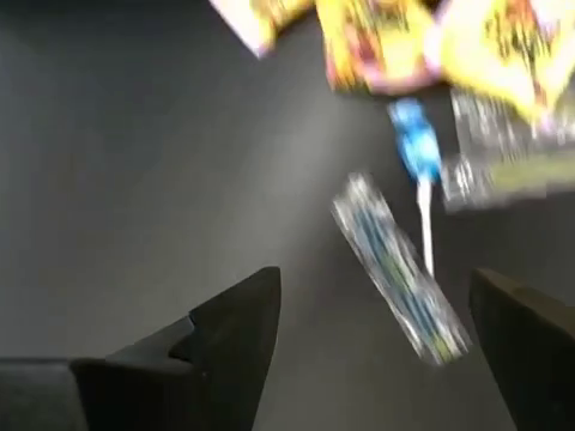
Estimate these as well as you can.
Prompt: If the camera turned away from the yellow packet at (374, 29) by mistake, from which edge of the view would the yellow packet at (374, 29) leave, left or right?
Response: right

Prompt: To remove the yellow packet at (374, 29) from the shot by discarding one half, right or left, which half goes?
Response: right

